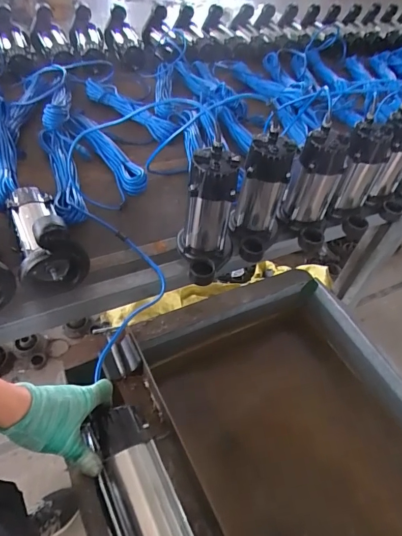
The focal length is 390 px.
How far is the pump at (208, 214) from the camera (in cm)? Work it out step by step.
Edge pixels: (215, 142), (202, 285)
True size ≈ 28.0 cm
Size in the image = √((215 − 202)² + (285 − 142)²) = 144 px
Distance = focal length × true size ÷ size in the image = 390 × 28.0 ÷ 144 = 75.8 cm
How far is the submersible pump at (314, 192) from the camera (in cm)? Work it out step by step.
Edge pixels: (332, 128), (299, 245)
True size ≈ 26.6 cm
Size in the image = √((332 − 299)² + (245 − 128)²) = 122 px
Distance = focal length × true size ÷ size in the image = 390 × 26.6 ÷ 122 = 85.0 cm
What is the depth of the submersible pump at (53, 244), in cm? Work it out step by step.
Edge pixels: (37, 188), (56, 290)
True size ≈ 19.9 cm
Size in the image = √((56 − 37)² + (290 − 188)²) = 104 px
Distance = focal length × true size ÷ size in the image = 390 × 19.9 ÷ 104 = 74.6 cm
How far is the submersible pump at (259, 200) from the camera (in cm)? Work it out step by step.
Edge pixels: (277, 123), (243, 260)
True size ≈ 29.5 cm
Size in the image = √((277 − 243)² + (260 − 123)²) = 141 px
Distance = focal length × true size ÷ size in the image = 390 × 29.5 ÷ 141 = 81.6 cm
